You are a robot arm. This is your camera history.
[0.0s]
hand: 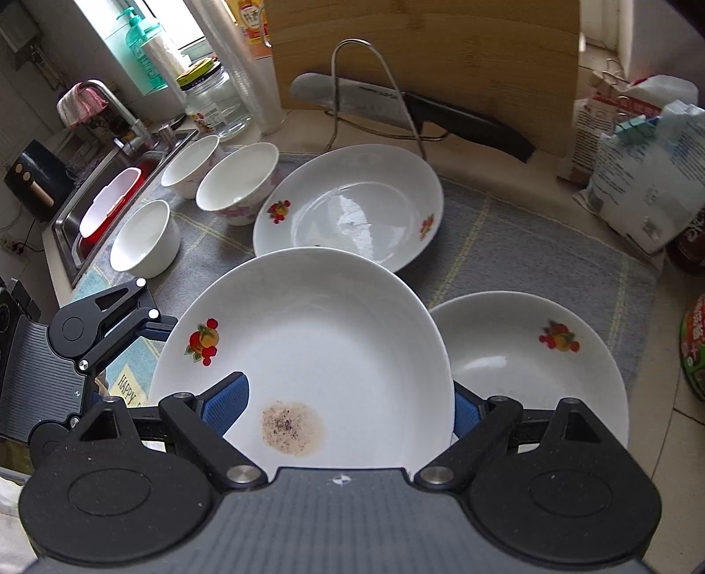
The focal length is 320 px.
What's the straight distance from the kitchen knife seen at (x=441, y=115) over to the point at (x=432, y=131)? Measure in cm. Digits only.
3.4
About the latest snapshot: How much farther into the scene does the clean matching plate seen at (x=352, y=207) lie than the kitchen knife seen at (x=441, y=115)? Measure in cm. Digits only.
6.9
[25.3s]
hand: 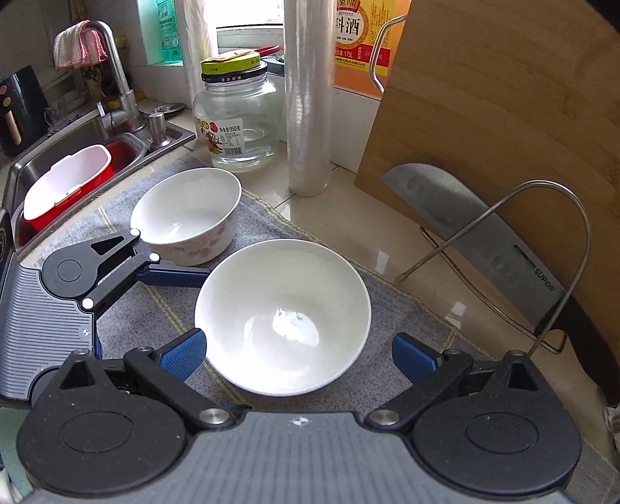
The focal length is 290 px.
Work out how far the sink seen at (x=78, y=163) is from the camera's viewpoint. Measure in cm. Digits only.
44.4
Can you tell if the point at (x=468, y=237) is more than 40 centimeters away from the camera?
no
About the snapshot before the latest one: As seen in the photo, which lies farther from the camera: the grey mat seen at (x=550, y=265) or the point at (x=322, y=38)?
point at (x=322, y=38)
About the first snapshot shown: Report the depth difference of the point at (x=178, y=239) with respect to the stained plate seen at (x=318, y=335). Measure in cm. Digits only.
21.7
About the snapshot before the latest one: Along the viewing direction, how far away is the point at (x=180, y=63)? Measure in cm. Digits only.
44.4
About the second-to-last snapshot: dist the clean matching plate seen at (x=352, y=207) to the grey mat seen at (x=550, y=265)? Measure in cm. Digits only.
19.7
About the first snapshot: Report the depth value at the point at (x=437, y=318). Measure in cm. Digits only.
21.2
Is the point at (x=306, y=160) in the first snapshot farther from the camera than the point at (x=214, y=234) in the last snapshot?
yes
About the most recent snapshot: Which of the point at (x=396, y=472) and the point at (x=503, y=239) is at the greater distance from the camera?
point at (x=503, y=239)
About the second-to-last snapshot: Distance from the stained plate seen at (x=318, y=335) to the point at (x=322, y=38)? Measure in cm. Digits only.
32.8
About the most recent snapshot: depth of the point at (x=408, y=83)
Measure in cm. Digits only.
17.9
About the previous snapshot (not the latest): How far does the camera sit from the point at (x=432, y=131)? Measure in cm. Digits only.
28.7
